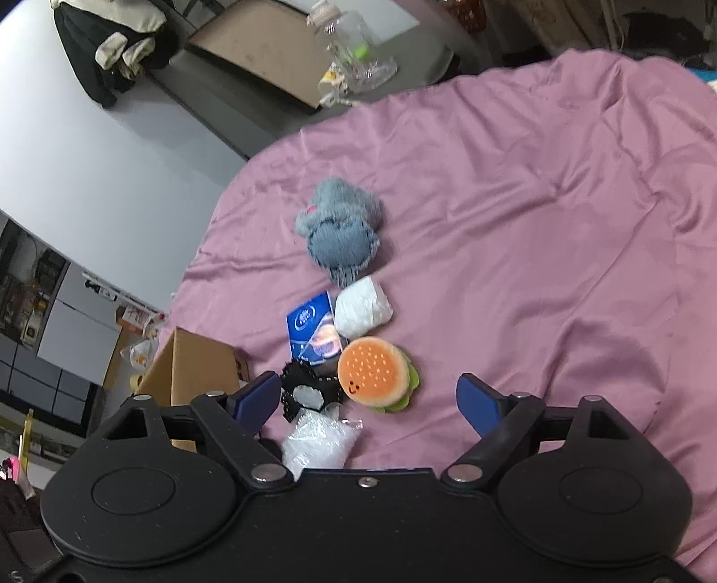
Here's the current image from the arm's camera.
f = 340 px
Question: I'm about to grab the burger plush. How wide is it? Reply in plain English.
Answer: About 6.1 cm, judging by the image.

Question: Please tell me the depth of the burger plush as seen from the camera. Reply in plain English.
Answer: I'd say 23.1 cm.

